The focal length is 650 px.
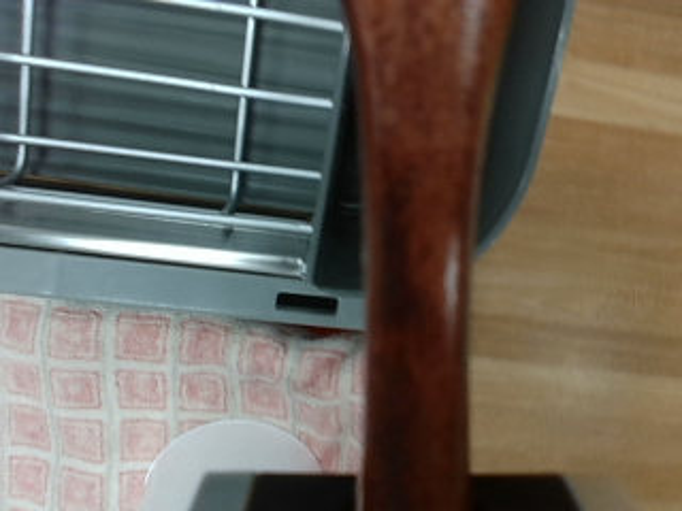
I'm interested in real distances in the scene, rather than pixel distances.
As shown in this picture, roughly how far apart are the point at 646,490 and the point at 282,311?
28.7cm

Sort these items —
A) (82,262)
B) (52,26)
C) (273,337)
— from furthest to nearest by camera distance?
1. (52,26)
2. (273,337)
3. (82,262)

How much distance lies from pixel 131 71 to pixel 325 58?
78mm

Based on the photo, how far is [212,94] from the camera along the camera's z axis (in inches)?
10.83

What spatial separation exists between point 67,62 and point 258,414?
0.154m

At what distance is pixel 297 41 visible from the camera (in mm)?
271

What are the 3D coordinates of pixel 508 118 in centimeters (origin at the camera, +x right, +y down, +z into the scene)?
(4.5, -3.9, 18.8)

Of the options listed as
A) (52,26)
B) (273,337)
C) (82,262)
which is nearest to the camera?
(82,262)

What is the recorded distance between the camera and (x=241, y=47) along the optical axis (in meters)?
0.272

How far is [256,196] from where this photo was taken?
11.08 inches

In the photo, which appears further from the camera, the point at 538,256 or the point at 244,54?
the point at 538,256

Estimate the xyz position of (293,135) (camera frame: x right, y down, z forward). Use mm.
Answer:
(-25, -51, 280)

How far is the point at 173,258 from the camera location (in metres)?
0.205

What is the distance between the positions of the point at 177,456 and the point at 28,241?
0.330 ft

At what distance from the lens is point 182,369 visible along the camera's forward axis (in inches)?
9.35

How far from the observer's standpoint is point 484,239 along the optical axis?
17.4 cm

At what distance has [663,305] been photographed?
1.161 ft

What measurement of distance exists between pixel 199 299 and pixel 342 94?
85 mm

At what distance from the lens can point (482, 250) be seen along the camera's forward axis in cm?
17.6

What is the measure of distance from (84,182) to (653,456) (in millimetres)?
339

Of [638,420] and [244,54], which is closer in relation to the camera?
[244,54]

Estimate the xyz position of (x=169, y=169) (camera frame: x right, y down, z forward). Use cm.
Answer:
(-7.8, -3.6, 27.8)

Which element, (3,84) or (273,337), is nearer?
(273,337)
